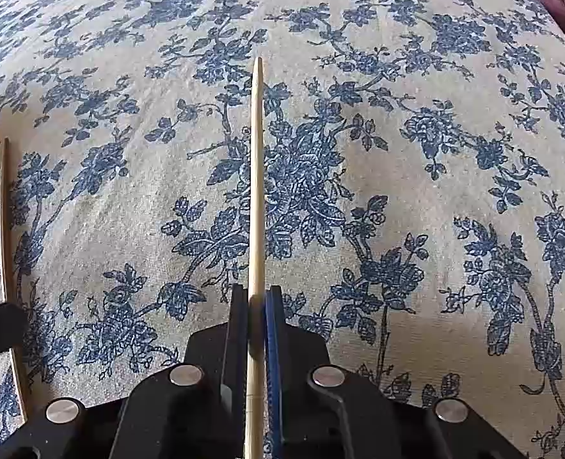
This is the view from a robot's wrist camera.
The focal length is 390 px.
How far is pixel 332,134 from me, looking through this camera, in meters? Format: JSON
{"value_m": 0.191}
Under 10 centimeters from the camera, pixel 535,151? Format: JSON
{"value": false}
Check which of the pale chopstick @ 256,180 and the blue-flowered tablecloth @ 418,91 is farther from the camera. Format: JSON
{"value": "blue-flowered tablecloth"}
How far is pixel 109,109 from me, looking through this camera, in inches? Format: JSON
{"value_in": 8.2}
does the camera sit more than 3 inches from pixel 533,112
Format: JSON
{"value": true}
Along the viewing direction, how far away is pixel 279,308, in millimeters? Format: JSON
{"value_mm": 109}
